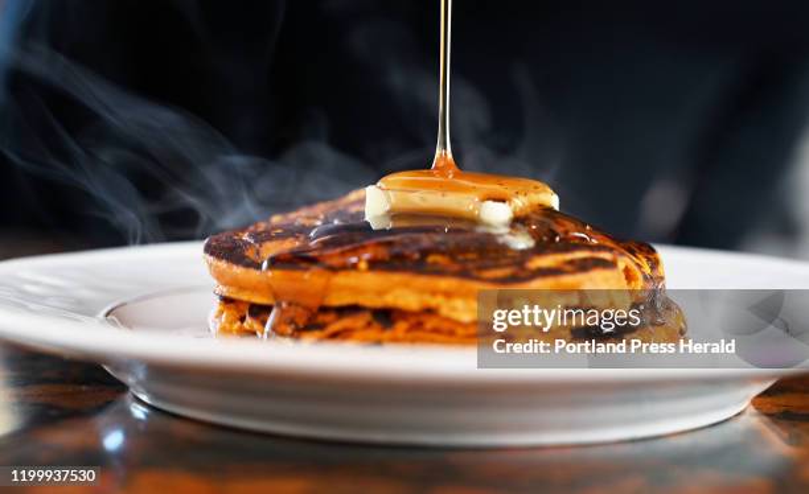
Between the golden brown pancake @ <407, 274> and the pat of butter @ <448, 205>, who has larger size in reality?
The golden brown pancake
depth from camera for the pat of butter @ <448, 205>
41 centimetres
